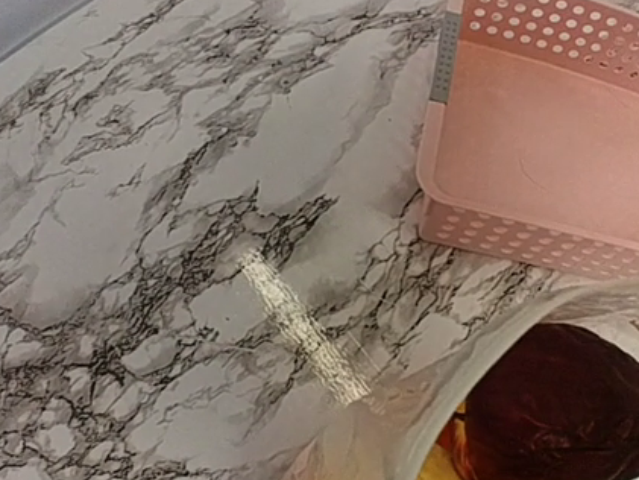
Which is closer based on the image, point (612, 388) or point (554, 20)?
point (612, 388)

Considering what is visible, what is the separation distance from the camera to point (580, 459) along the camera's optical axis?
5.57 inches

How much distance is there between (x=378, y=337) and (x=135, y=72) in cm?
29.4

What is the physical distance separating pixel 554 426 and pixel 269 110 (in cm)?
31.0

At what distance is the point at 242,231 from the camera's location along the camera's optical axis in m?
0.351

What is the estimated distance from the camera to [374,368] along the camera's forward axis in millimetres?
317

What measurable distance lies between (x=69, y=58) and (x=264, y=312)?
29.8 centimetres

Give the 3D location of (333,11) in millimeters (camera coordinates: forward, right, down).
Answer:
(423, 8, -201)

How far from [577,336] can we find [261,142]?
27.1 cm

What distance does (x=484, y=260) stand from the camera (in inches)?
13.38

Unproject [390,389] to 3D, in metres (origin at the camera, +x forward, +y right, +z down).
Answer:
(0.312, 0.044, 0.094)

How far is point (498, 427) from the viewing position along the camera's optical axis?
0.153 meters

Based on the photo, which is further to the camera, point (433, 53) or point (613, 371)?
point (433, 53)

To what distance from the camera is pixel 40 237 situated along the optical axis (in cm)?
35.3

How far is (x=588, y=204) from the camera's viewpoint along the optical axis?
1.154 feet

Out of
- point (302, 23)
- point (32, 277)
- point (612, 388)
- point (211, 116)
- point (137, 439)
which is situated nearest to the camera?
point (612, 388)

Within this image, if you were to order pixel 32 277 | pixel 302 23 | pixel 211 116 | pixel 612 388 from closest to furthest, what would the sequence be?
1. pixel 612 388
2. pixel 32 277
3. pixel 211 116
4. pixel 302 23

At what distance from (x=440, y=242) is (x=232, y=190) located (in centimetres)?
15.0

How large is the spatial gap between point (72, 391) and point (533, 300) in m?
0.323

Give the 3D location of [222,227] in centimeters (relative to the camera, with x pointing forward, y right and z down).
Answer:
(35.3, -6.7, -0.9)

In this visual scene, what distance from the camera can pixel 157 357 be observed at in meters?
0.322

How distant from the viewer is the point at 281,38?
412mm

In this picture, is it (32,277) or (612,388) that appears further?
(32,277)
